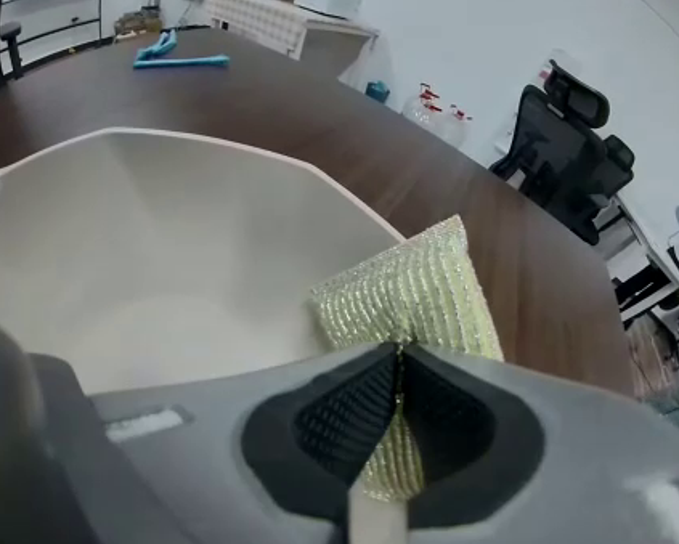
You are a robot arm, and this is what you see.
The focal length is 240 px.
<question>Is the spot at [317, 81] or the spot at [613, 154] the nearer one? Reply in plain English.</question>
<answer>Of the spot at [317, 81] and the spot at [613, 154], the lower depth value goes to the spot at [317, 81].</answer>
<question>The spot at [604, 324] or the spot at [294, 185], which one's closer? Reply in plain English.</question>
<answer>In the depth comparison of the spot at [294, 185] and the spot at [604, 324], the closer one is the spot at [294, 185].</answer>
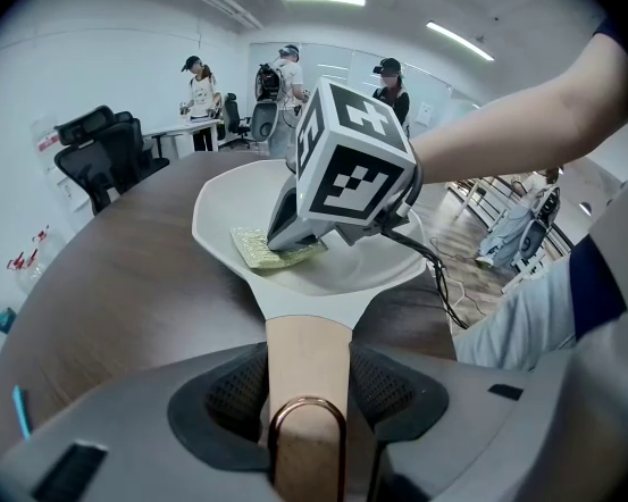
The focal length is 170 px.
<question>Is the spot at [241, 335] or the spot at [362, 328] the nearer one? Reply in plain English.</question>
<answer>Of the spot at [241, 335] and the spot at [362, 328], the lower depth value goes to the spot at [241, 335].</answer>
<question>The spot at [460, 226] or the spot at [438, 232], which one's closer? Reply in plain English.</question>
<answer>In the depth comparison of the spot at [438, 232] and the spot at [460, 226], the closer one is the spot at [438, 232].</answer>
